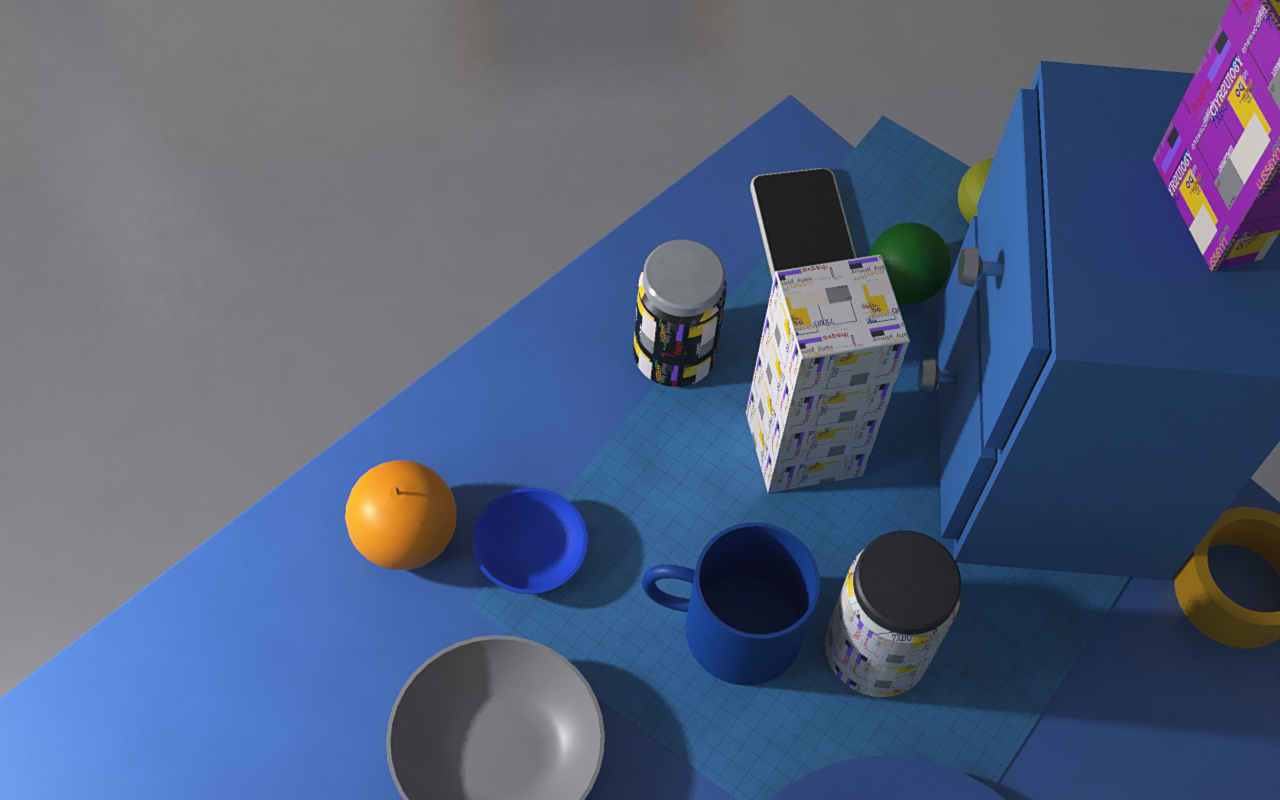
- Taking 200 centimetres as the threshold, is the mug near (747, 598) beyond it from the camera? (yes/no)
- no
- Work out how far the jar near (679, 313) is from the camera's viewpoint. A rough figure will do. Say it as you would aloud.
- one hundred thirty-three centimetres
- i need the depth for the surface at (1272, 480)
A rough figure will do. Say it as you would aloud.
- two hundred seventeen centimetres
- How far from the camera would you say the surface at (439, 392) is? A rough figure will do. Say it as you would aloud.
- one hundred forty-two centimetres
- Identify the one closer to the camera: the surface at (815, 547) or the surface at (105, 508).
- the surface at (815, 547)
